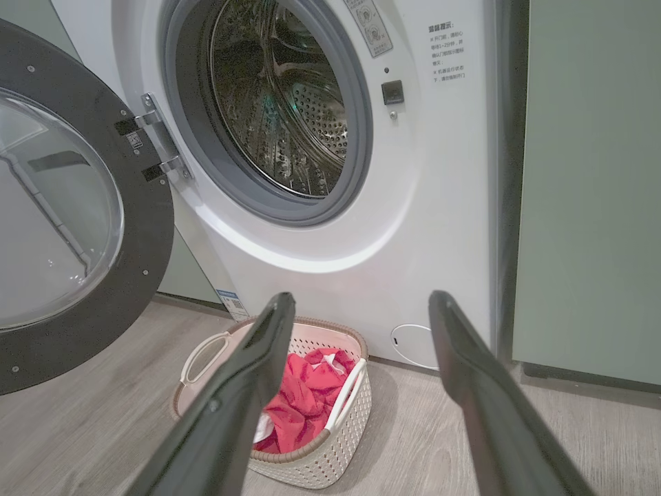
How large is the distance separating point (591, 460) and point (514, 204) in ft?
1.272

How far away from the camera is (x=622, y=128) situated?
0.936 ft

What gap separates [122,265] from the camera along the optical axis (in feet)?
1.814

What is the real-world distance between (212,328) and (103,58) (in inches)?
25.70

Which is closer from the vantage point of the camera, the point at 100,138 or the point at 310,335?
the point at 100,138

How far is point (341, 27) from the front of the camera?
371mm

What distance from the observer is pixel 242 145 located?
26.11 inches

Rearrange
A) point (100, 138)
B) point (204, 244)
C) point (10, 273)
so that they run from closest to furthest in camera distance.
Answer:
point (10, 273) < point (100, 138) < point (204, 244)

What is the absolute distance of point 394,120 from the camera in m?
0.395

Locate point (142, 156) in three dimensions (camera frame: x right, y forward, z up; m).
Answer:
(-0.300, 0.578, 0.146)

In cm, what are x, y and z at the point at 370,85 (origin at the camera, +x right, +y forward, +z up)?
(4.6, 38.9, 18.1)

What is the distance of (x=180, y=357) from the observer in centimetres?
88.4

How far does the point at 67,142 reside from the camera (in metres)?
0.492

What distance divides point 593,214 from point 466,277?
161 mm

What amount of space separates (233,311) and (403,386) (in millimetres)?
451

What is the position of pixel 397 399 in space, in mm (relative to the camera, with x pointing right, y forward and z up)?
(125, 596, -281)

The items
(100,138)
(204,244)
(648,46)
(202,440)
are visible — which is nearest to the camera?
(202,440)

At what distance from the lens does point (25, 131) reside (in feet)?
1.505

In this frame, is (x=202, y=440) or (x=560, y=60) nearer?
(x=202, y=440)

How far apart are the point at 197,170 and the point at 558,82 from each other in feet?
1.796

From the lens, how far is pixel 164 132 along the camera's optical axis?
1.965 ft

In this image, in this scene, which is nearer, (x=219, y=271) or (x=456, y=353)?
(x=456, y=353)

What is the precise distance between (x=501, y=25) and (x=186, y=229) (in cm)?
63.6
